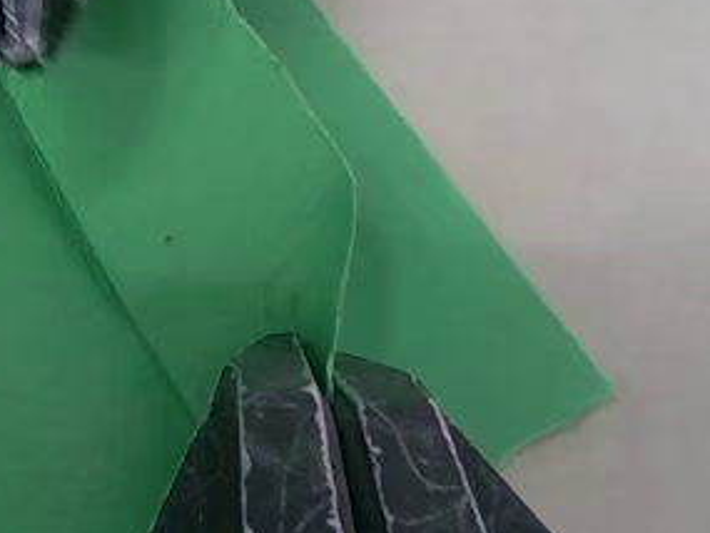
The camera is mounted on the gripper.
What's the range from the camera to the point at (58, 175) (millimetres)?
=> 109 mm
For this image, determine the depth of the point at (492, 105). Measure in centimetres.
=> 12.0 cm
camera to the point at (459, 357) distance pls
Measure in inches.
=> 4.2 in
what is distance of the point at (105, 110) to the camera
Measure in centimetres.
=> 11.4 cm
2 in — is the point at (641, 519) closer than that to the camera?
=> No
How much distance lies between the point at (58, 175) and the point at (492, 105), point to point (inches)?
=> 2.0 in
